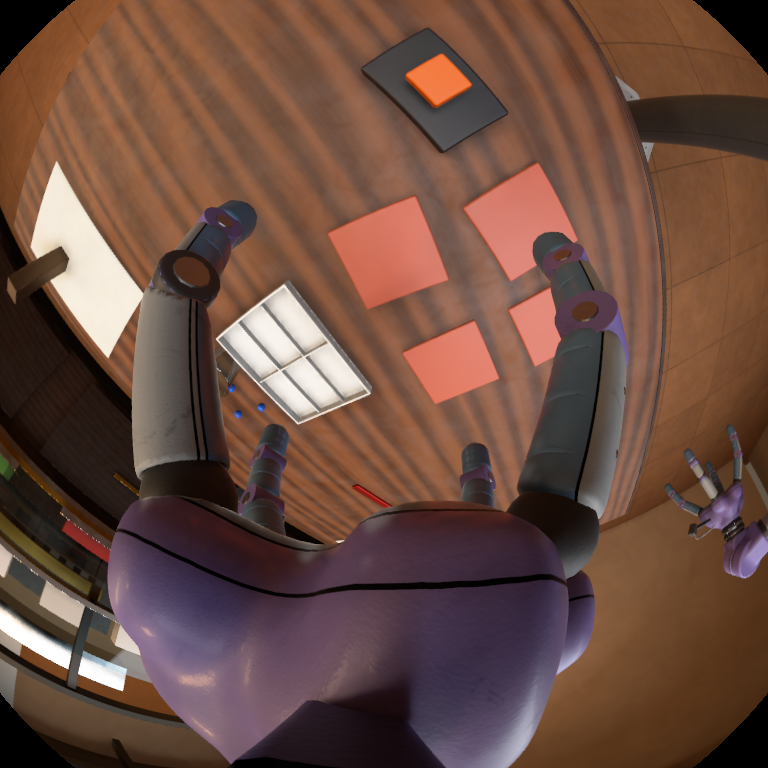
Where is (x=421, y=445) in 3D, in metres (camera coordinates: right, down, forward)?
(0.069, 0.113, 0.535)

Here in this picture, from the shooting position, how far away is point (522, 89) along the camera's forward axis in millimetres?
180

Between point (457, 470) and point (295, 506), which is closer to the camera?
point (457, 470)

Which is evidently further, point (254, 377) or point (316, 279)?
point (254, 377)

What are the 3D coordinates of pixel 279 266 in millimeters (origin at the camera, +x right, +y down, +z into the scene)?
(-131, -147, 337)

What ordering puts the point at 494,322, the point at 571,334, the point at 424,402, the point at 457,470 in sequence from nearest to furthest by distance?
the point at 571,334, the point at 494,322, the point at 424,402, the point at 457,470

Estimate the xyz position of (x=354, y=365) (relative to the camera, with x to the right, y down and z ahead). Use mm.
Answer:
(-43, -27, 426)

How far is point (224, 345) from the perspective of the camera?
39.9cm

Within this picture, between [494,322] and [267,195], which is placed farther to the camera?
[494,322]

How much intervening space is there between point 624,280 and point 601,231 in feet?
0.28

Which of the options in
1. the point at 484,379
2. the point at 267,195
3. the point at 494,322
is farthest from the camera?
the point at 484,379

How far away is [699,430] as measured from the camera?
1.59 metres

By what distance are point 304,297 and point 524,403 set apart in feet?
1.24

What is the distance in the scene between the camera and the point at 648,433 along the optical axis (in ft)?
1.63

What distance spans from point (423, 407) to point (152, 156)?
56.2 centimetres

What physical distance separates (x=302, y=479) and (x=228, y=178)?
0.60 metres

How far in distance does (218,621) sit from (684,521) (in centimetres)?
476.4

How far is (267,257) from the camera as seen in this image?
1.080 ft

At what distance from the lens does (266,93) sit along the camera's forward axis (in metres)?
0.20

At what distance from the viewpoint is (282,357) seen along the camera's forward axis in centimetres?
42.3

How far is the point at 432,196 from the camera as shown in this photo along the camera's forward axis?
27.7 centimetres

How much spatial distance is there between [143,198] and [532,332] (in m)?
0.58

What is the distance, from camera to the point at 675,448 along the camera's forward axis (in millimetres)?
1746
